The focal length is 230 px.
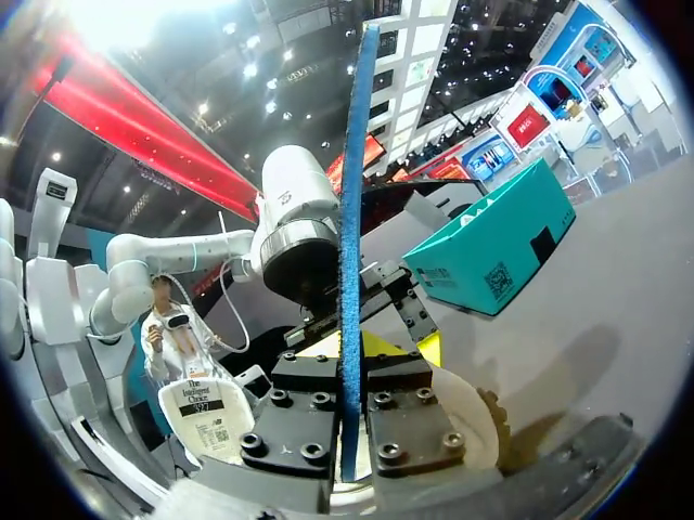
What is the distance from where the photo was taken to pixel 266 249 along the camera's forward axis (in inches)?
6.79

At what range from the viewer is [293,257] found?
165 millimetres

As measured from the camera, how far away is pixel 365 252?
260.0cm

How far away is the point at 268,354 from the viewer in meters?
2.431

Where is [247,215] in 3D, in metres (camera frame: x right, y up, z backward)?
(-3.150, 1.052, -6.426)

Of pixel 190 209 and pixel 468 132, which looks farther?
pixel 468 132

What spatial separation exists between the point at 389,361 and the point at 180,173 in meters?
6.285

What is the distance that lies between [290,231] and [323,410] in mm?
132

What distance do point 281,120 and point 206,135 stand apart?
1962 millimetres

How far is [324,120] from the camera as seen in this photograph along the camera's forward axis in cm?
567.0

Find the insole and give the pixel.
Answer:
[354, 163]

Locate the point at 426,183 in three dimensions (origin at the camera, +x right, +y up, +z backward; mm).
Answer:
(925, 818, -2662)

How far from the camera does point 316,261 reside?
0.177 meters

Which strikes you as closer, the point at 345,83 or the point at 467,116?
the point at 345,83

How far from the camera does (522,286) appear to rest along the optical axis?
283 millimetres

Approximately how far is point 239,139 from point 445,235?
233.33 inches

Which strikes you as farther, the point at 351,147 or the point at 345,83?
the point at 345,83

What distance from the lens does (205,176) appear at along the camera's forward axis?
4876mm
